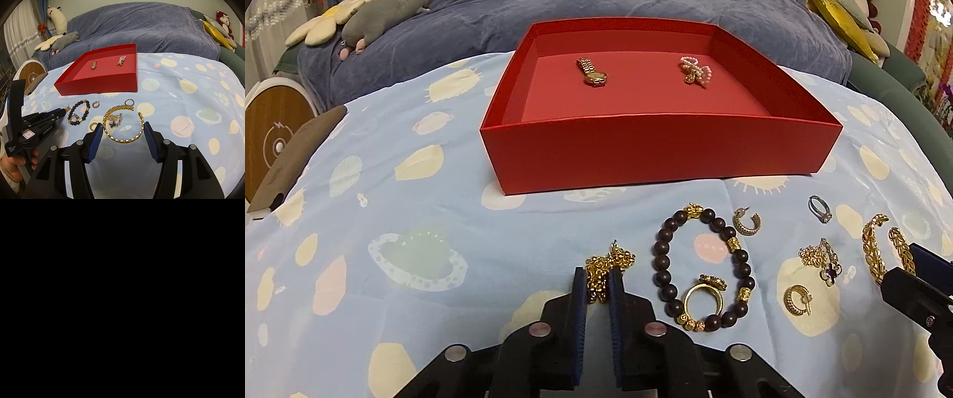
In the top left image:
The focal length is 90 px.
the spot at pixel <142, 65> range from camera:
29 cm
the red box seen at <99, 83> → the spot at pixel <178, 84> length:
19 cm
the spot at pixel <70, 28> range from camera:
109 cm
